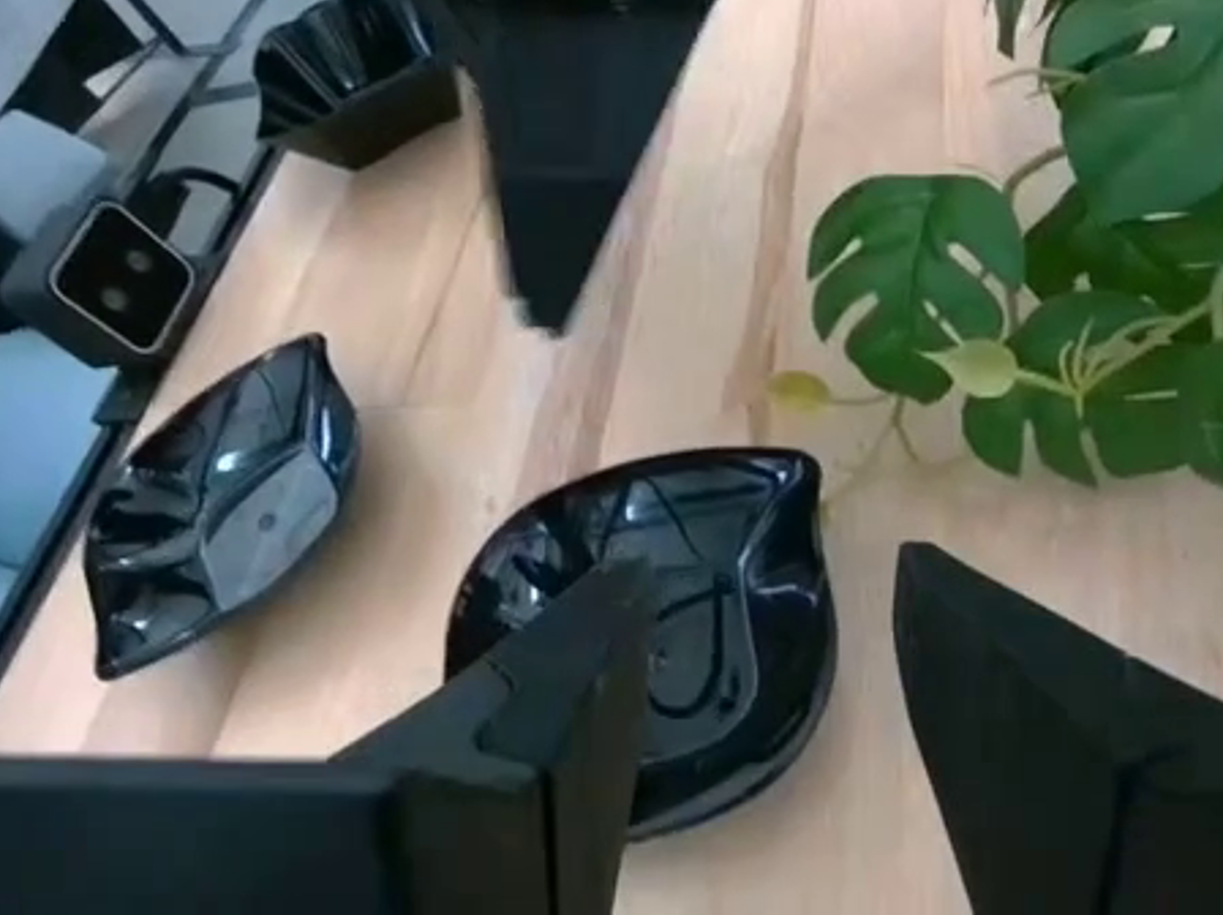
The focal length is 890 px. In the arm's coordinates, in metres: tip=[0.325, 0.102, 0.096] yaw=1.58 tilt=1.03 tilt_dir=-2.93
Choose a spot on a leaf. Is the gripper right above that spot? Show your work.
Leaf: at (902, 219)
Where the gripper would land: (878, 784)
Gap right in the image ≈ 0.027 m
Gap up in the image ≈ 0.094 m
Image right, in the arm's axes = (cos(yaw), sin(yaw)) = (cos(1.58), sin(1.58)) = (-0.009, 1.000)
Image up, in the arm's axes = (-sin(yaw), cos(yaw)) = (-1.000, -0.009)
Move = gap right · image right + gap up · image up = 0.027 · (-0.009, 1.000) + 0.094 · (-1.000, -0.009) = (-0.094, 0.026) m
New position = tip + move = (0.325, 0.102) + (-0.094, 0.026) = (0.231, 0.128) m
Length of the move = √((-0.094)² + 0.026²) = 0.098 m
Lined up (within 0.02 m)? 0.098 ≥ 0.02, so no
